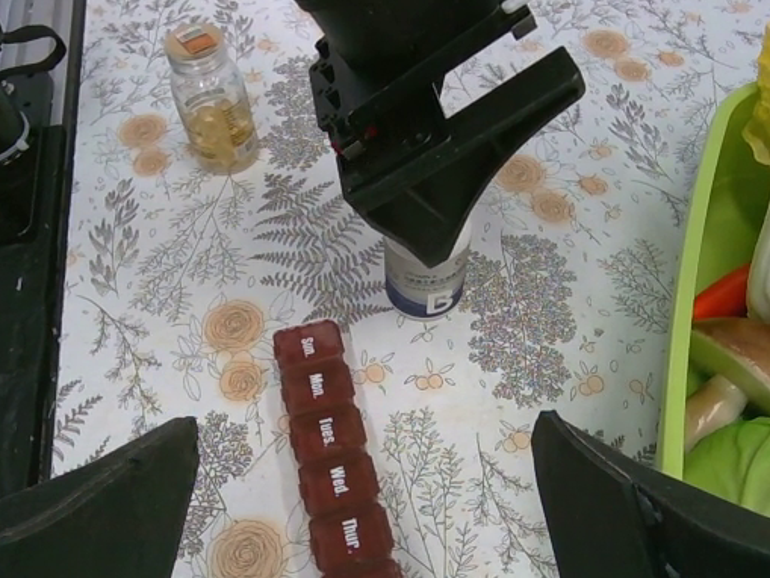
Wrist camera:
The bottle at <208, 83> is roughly 5.0 centimeters across.
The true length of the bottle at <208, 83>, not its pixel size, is 10.2 centimeters.
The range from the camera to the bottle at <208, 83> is 39.3 centimeters.
